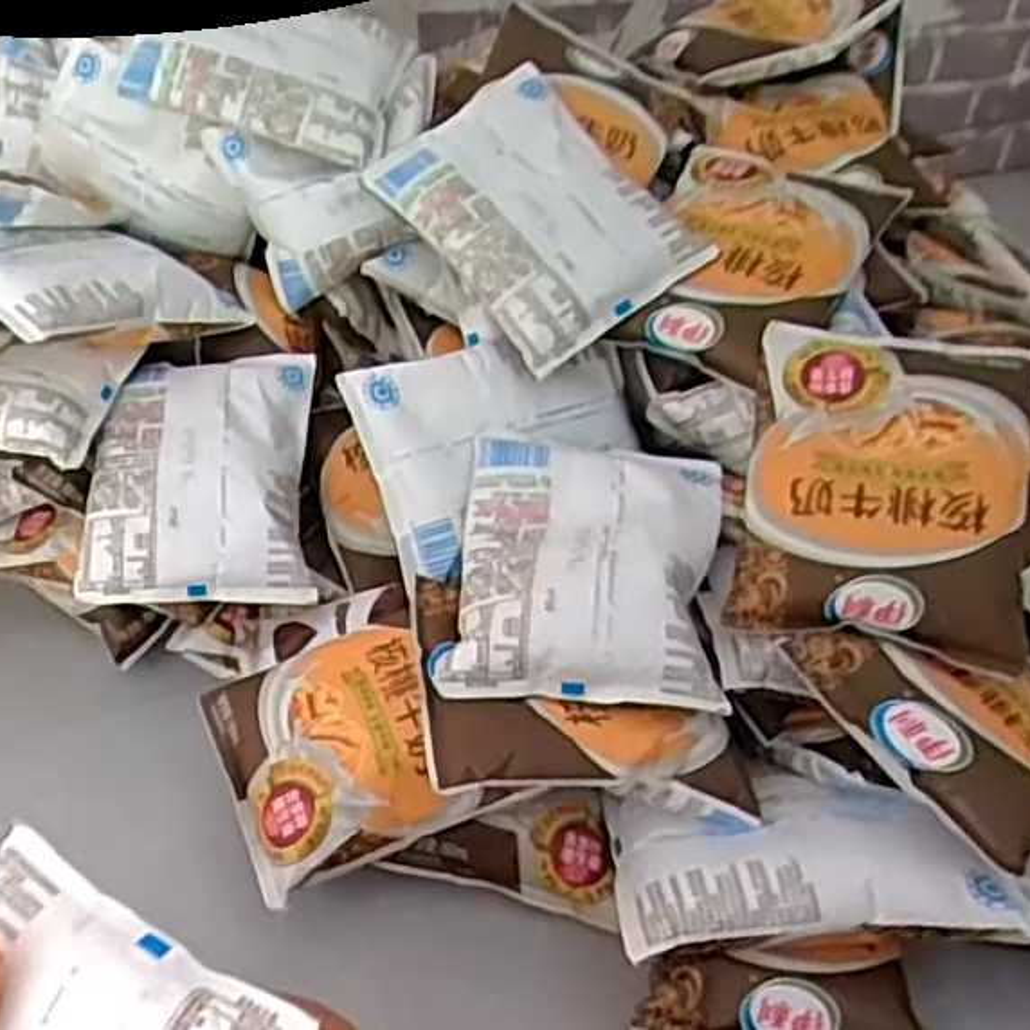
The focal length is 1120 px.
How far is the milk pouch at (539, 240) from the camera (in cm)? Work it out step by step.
Endpoints: (454, 114), (631, 316)
Physical size ~ 11.8 cm
Size in the image = sqrt((631 - 454)**2 + (316 - 114)**2) = 269 px
Depth = focal length * physical size / size in the image = 1120 * 11.8 / 269 = 49.1 cm
